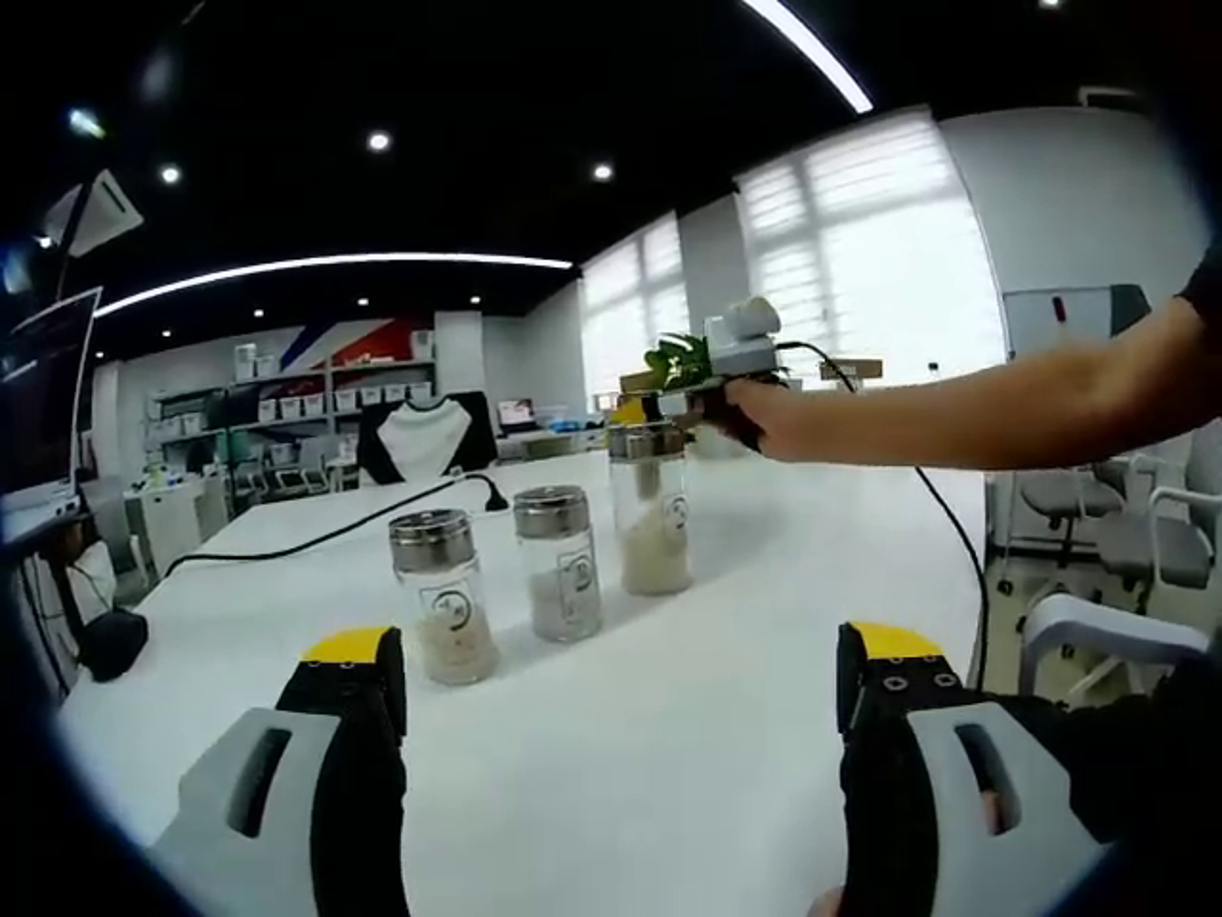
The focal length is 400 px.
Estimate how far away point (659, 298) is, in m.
3.366
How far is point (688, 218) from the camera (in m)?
2.895
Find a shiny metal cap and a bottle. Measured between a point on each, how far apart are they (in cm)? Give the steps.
Shiny metal cap: pixel (430, 539), depth ≈ 16.9 cm
Bottle: pixel (548, 514), depth ≈ 21.4 cm
Offset across the image ≈ 5.0 cm
Depth offset = 21.4 − 16.9 = 4.5 cm
Total distance = √(offset across the image² + depth offset²) = √(5.0² + 4.5²) = 6.7 cm
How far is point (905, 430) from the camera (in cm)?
26.2
